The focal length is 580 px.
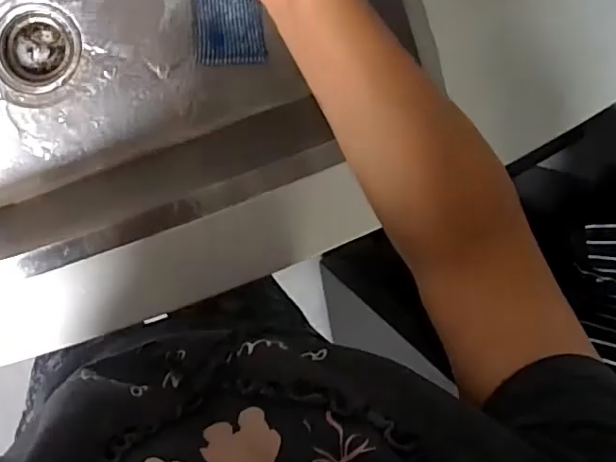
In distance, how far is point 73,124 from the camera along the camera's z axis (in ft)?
2.063

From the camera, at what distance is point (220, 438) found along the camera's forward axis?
1.039ft

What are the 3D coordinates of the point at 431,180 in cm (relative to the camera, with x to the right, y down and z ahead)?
(7.2, -2.6, 33.0)

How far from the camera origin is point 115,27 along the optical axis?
61.6cm

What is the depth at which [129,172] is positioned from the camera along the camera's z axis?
0.670 m

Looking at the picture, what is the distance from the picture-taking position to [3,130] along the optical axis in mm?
602

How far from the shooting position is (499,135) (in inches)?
23.48

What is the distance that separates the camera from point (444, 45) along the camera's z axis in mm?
543

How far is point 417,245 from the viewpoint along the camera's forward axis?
349 millimetres

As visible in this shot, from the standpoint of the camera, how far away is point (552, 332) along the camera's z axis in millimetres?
289
